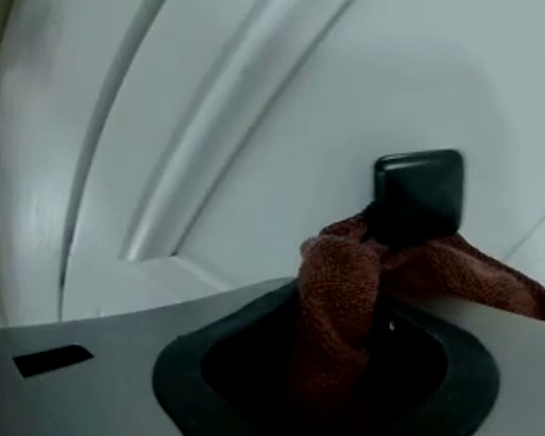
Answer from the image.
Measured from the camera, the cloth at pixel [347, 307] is 9.0 cm away.
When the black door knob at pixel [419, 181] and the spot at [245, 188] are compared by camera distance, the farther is the spot at [245, 188].
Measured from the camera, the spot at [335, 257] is 9.3 cm away.
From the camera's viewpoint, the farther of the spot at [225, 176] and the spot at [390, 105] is the spot at [225, 176].
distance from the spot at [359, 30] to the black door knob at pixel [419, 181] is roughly 5.2 cm
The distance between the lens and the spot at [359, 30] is 6.3 cm.
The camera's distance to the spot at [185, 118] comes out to 8.3 cm.
